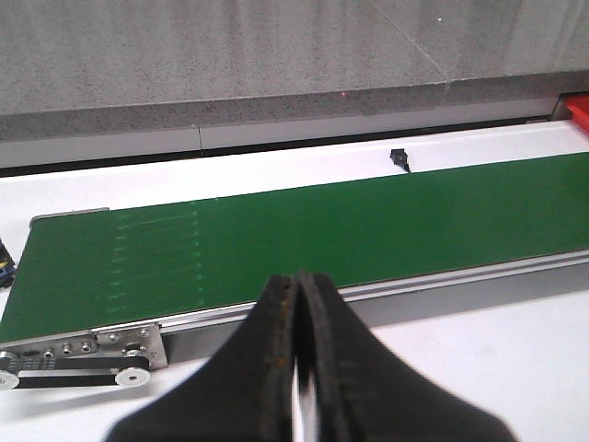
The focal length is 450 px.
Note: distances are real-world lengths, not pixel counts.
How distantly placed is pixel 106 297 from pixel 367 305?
0.844ft

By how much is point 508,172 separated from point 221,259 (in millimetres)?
351

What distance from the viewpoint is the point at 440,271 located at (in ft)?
1.391

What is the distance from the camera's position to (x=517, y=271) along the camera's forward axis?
0.444 metres

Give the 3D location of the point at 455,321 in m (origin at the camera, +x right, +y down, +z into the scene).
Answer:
(0.163, 0.124, 0.464)

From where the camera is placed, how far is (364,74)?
67.7 centimetres

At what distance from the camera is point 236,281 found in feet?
1.358

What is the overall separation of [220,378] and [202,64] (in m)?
0.681

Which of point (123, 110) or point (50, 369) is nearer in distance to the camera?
point (50, 369)

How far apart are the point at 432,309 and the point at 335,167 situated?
26.3cm

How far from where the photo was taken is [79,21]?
82.2 centimetres

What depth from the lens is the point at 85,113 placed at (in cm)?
59.7

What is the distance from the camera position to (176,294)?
15.84 inches

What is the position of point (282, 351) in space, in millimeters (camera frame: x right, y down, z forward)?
(-2, 26, 78)

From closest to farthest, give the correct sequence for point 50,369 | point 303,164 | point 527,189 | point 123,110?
point 50,369 < point 527,189 < point 123,110 < point 303,164

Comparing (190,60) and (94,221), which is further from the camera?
(190,60)

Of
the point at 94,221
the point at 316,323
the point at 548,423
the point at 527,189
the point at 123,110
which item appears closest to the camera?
the point at 316,323

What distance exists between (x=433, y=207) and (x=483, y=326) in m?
0.130

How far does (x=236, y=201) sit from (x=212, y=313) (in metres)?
0.143

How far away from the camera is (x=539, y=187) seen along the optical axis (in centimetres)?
51.7

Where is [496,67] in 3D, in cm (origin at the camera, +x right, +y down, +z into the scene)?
(31.0, -20.5, 70.0)

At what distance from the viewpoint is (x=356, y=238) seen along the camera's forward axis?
45.7 cm

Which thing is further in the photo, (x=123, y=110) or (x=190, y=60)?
(x=190, y=60)
